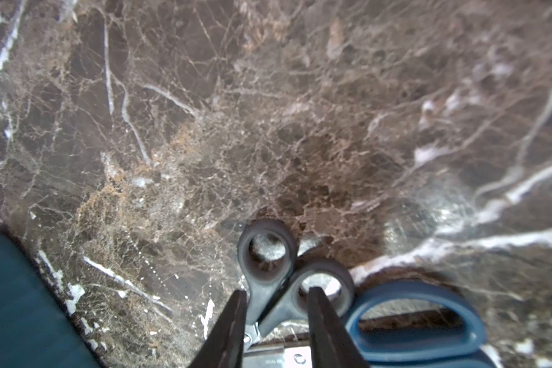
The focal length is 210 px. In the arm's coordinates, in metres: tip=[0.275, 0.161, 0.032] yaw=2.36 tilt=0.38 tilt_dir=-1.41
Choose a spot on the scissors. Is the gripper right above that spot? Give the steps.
Scissors: at (278, 304)
Going straight down, the gripper lands at: (281, 282)
Error right in the picture ≈ -0.001 m
Error up in the picture ≈ -0.013 m
Picture right, in the arm's axes = (cos(yaw), sin(yaw)) = (cos(2.36), sin(2.36)) = (-0.710, 0.704)
Picture up, in the arm's axes = (-sin(yaw), cos(yaw)) = (-0.704, -0.710)
Move = error right * picture right + error up * picture up = -0.001 * (-0.710, 0.704) + (-0.013) * (-0.704, -0.710) = (0.010, 0.009) m
New position = tip + move = (0.275, 0.161) + (0.010, 0.009) = (0.285, 0.170) m
Distance to move = sqrt(0.010^2 + 0.009^2) = 0.013 m
Lined up (within 0.02 m)? 0.013 < 0.02, so yes
